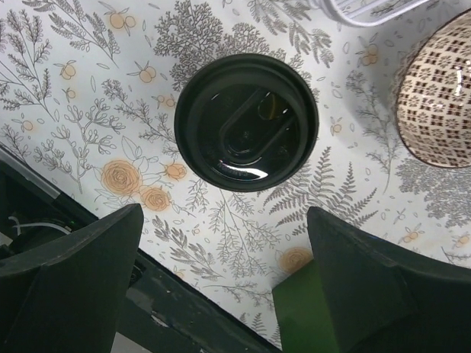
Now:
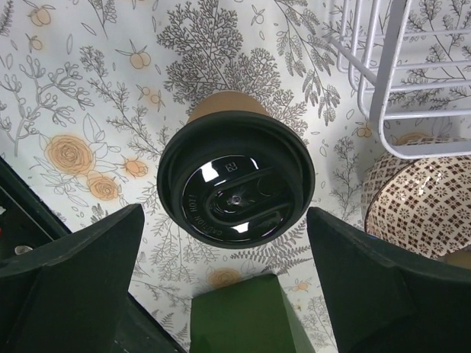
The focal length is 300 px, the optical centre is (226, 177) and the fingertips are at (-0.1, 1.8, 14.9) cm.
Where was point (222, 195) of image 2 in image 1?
[232, 133]
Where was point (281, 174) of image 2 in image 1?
[271, 89]
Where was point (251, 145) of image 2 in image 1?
[236, 75]
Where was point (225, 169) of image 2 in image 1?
[224, 107]
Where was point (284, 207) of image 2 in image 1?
[291, 123]
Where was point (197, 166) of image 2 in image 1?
[199, 113]
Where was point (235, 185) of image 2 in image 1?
[239, 118]
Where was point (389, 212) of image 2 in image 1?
[433, 128]
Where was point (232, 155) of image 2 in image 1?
[223, 91]
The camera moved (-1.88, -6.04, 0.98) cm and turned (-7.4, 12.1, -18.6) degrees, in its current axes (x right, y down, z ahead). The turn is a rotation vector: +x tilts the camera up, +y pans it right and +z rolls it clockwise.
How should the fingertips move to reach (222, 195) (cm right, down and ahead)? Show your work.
Match in image 1: (232, 133)
Lens distortion: small
With the camera's turn undone = (232, 133) rotated by (7.4, -12.1, 18.6) degrees = (189, 86)
Disparity in y = 86 - 195 = -109 px
Pixels from centre = 86 - 177 = -91 px
Depth = (focal length × move down - pixels from centre × move ahead) / disparity = (300 × (-6.04) - (-91) × 0.98) / (-109) = (-1812 - (-89.18)) / (-109) = -1722.82 / (-109) = 15.8 cm
Right of the camera = (x - centre x) × depth / focal length = (222 - 226) × 15.8 / 300 = -0.2 cm
Down from the camera = (y - centre y) × depth / focal length = (195 - 177) × 15.8 / 300 = 0.9 cm
Offset = (right, down, depth) - fingertips = (-0.2, 0.9, 15.8) - (-0.1, 1.8, 14.9) = (-0.1, -0.9, 0.9) cm
Between the fingers? maybe
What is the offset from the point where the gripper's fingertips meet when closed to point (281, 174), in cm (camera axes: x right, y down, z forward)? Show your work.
Match in image 1: (271, 89)
Lens distortion: small
With the camera's turn undone = (271, 89) rotated by (7.4, -12.1, 18.6) degrees = (242, 57)
Disparity in y = 57 - 174 = -117 px
Pixels from centre = 57 - 177 = -120 px
Depth = (focal length × move down - pixels from centre × move ahead) / disparity = (300 × (-6.04) - (-120) × 0.98) / (-117) = (-1812 - (-117.6)) / (-117) = -1694.4 / (-117) = 14.5 cm
Right of the camera = (x - centre x) × depth / focal length = (281 - 226) × 14.5 / 300 = 2.7 cm
Down from the camera = (y - centre y) × depth / focal length = (174 - 177) × 14.5 / 300 = -0.1 cm
Offset = (right, down, depth) - fingertips = (2.7, -0.1, 14.5) - (-0.1, 1.8, 14.9) = (2.8, -1.9, -0.4) cm
Between the fingers? maybe
